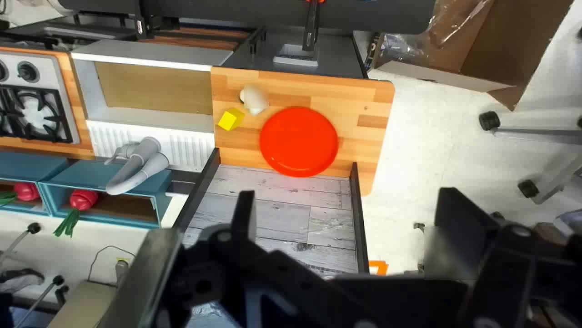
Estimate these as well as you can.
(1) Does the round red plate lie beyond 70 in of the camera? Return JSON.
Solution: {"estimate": false}
